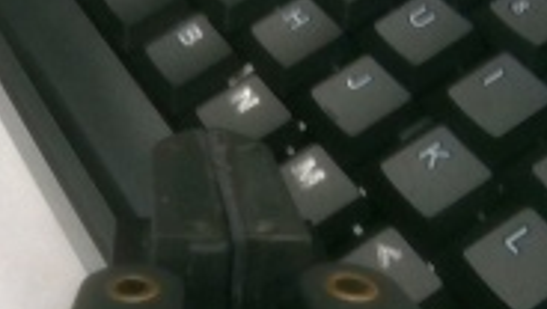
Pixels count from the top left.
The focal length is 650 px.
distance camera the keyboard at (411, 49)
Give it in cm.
13 centimetres.
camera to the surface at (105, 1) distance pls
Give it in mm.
135 millimetres.
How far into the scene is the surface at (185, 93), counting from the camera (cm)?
12 centimetres.
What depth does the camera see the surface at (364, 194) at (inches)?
5 inches.
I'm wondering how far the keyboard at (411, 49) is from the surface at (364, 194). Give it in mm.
29 millimetres.
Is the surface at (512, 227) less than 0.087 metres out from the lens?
No.
